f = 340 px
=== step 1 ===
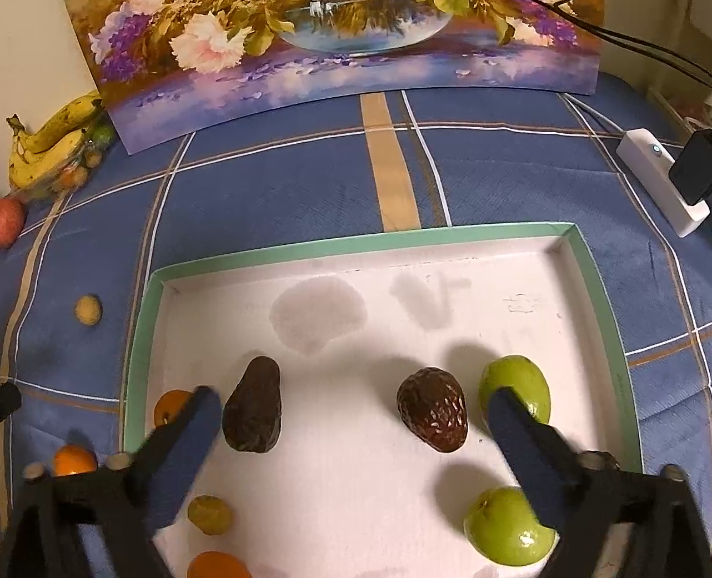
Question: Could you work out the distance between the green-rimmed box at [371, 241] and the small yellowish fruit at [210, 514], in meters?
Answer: About 0.183 metres

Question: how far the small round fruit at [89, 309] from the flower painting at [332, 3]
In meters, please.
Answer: About 0.347 metres

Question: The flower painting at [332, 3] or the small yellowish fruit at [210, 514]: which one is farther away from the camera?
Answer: The flower painting

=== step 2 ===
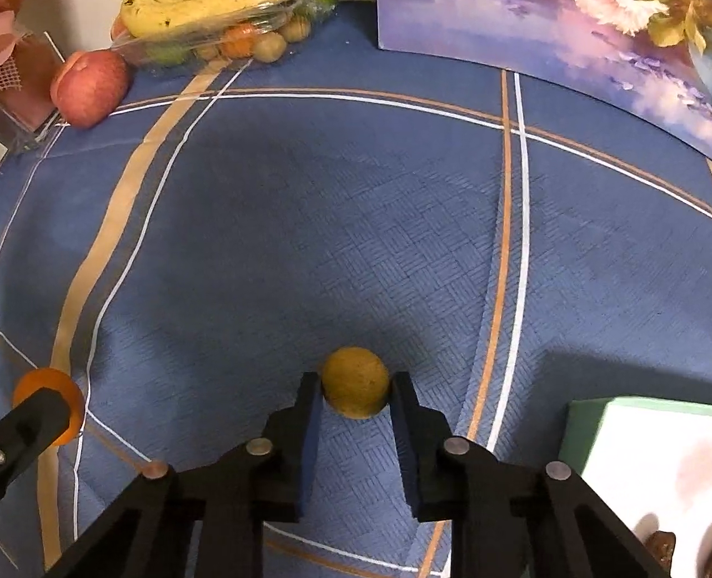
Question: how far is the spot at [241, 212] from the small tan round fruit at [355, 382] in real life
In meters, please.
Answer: About 0.103 metres

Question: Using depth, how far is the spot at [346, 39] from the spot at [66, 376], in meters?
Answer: About 0.276 metres

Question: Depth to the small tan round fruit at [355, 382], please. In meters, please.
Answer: About 0.113 metres

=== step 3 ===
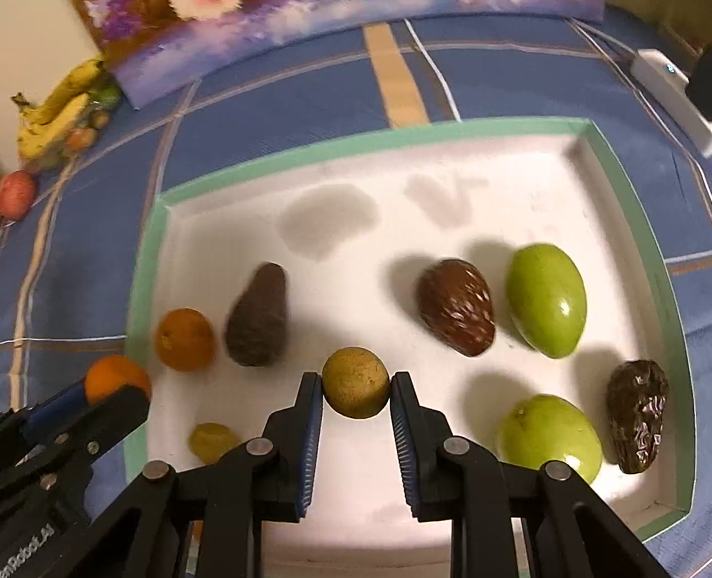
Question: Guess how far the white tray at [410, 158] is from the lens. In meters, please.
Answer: About 0.190 metres

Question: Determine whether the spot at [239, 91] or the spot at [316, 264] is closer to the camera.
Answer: The spot at [316, 264]

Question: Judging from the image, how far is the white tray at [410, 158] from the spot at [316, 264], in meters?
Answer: About 0.084 metres

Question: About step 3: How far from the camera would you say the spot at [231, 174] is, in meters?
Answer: About 0.192 metres

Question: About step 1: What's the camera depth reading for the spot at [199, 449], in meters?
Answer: About 0.085 metres

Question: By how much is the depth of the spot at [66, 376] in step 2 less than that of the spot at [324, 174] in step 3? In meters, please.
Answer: 0.098 metres

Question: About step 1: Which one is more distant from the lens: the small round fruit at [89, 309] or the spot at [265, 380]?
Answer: The small round fruit at [89, 309]

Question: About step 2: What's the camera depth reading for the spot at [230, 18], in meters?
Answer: About 0.169 metres

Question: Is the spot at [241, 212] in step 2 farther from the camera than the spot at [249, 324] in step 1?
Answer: No

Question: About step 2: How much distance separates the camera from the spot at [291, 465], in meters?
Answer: About 0.073 metres

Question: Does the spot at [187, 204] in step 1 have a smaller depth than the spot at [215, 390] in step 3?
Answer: No

